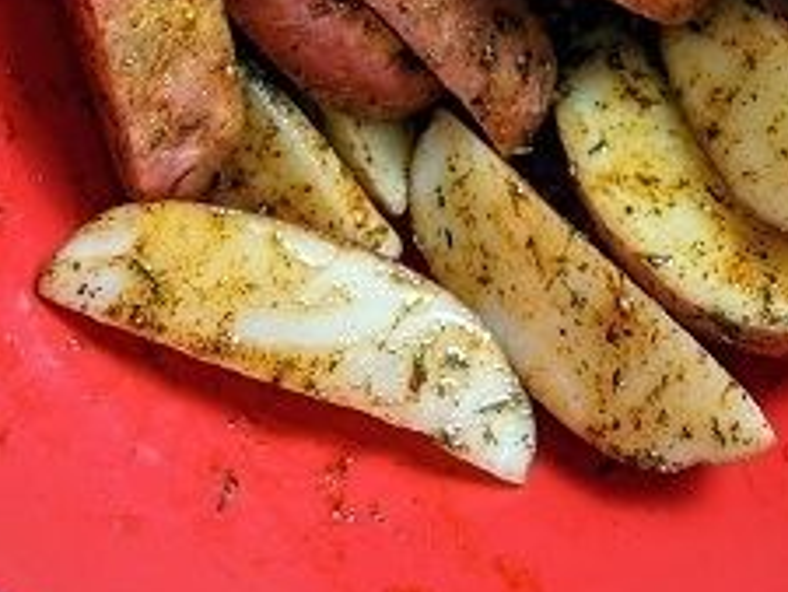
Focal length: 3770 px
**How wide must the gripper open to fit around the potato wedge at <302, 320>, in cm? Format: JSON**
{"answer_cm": 2.7}

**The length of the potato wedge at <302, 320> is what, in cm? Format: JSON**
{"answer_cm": 8.9}

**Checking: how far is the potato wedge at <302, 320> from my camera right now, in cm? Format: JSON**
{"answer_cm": 68.9}

